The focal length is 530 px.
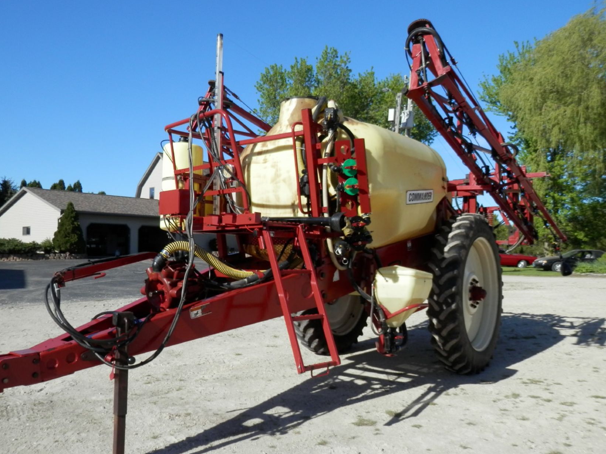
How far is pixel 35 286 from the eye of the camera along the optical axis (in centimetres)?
1399

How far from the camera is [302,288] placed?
4076mm

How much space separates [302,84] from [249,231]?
28951 millimetres

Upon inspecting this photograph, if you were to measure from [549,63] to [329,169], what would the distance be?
23.4 metres

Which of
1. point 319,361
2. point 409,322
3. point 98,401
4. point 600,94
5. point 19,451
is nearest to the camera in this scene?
point 19,451

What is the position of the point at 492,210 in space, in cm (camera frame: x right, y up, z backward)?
(302, 26, -850)

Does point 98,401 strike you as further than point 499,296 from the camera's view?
No

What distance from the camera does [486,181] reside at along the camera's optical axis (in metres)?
7.63

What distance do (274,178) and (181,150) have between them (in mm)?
849

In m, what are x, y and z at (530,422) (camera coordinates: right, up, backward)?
(1.70, -1.46, -3.96)

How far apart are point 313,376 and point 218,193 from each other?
1667mm

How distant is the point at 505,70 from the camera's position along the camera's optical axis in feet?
112

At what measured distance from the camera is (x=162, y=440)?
3556mm

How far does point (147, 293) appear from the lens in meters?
3.76

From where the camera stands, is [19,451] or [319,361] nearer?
[19,451]

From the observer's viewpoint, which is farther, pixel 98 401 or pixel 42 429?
pixel 98 401

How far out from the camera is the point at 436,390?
4803 millimetres

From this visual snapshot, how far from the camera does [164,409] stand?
13.8 ft

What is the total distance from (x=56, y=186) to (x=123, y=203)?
147 feet

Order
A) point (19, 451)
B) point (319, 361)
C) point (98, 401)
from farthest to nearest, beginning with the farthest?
1. point (319, 361)
2. point (98, 401)
3. point (19, 451)

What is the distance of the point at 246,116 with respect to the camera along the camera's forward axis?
5.27 m

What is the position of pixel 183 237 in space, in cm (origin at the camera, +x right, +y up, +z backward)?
(-105, -9, -461)

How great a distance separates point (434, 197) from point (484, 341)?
1.78m
